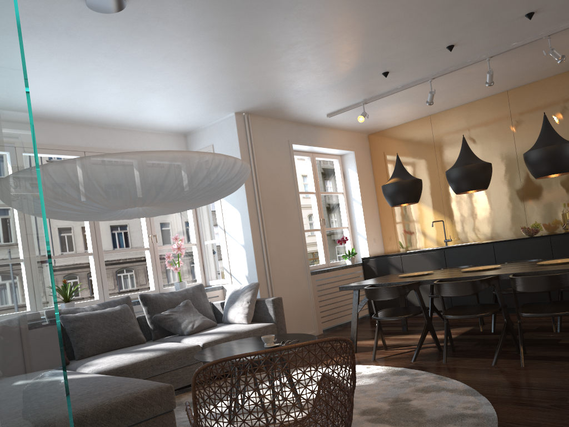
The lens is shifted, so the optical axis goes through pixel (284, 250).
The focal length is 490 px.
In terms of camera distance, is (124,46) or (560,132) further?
(560,132)

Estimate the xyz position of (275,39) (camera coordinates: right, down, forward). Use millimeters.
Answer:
(-69, -1693, 3949)

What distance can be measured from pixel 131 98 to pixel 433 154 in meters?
4.31

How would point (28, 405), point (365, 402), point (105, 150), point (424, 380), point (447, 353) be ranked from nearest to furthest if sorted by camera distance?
point (28, 405), point (365, 402), point (424, 380), point (447, 353), point (105, 150)

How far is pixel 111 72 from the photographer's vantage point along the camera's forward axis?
4.12 m

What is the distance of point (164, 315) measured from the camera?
4847 mm

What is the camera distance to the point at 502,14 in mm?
4074

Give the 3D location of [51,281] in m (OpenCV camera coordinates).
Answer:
(-0.55, 0.07, 1.17)

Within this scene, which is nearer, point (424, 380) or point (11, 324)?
point (11, 324)

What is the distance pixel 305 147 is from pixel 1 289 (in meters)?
5.61

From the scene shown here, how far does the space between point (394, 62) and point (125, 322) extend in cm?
358

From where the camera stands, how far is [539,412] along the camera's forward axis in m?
2.73

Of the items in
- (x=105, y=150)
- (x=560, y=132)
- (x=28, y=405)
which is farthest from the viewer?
(x=560, y=132)

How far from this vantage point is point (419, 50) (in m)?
4.59

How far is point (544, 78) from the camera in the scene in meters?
6.06

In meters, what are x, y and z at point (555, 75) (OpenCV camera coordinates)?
(3.30, -2.12, 5.97)

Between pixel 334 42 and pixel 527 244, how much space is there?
10.8 ft

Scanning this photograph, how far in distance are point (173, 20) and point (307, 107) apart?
2.67 meters

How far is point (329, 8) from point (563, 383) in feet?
9.89

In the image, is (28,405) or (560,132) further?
(560,132)

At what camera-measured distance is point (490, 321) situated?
18.4 feet

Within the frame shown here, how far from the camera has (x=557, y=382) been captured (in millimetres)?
3175

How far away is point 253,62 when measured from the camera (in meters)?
4.34
